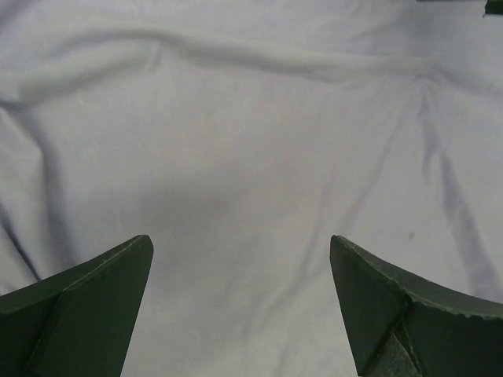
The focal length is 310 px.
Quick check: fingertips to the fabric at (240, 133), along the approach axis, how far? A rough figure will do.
0.11 metres

